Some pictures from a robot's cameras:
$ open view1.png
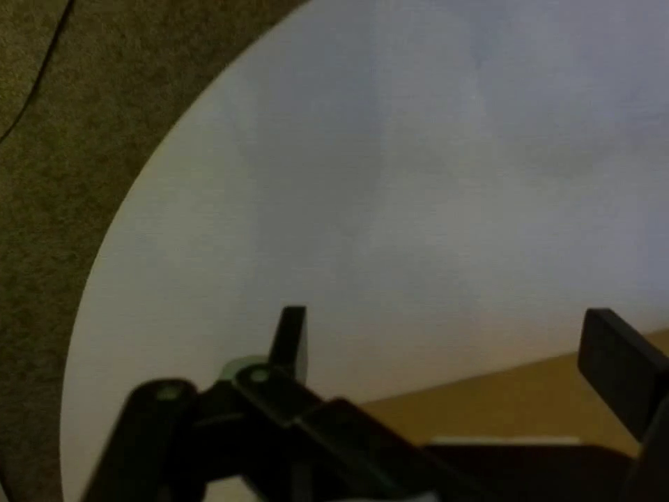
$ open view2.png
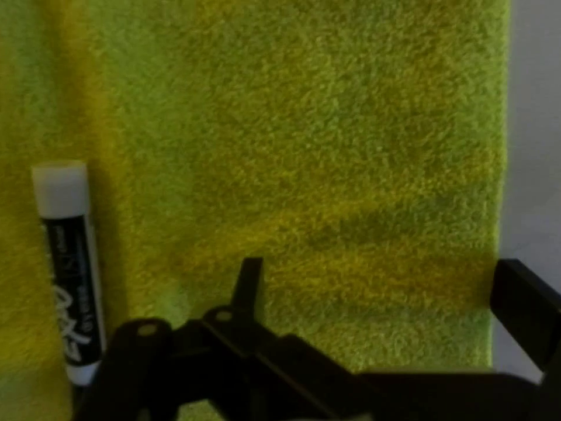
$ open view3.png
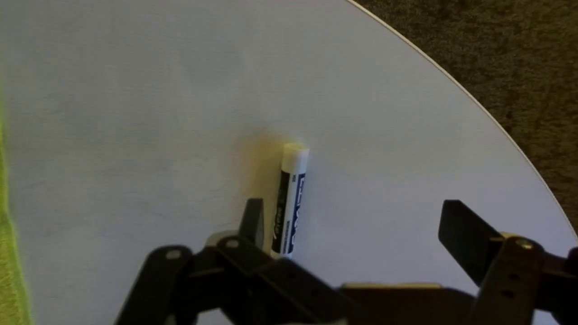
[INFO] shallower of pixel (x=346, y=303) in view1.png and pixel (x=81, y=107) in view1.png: Pixel (x=346, y=303) in view1.png.
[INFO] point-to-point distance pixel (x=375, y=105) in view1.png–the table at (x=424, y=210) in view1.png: 0.112 m.
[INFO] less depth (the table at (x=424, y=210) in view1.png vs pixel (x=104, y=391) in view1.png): The table at (x=424, y=210) in view1.png.
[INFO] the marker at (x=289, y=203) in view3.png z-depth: 0.255 m.
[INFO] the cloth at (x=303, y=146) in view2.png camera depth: 0.157 m.
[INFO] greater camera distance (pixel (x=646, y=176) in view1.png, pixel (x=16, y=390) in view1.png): Pixel (x=16, y=390) in view1.png.
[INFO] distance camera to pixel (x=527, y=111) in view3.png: 1.068 m.
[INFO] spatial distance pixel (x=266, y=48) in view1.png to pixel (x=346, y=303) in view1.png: 0.270 m.
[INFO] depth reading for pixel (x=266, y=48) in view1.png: 0.505 m.
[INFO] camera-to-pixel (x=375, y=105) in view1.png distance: 0.492 m.
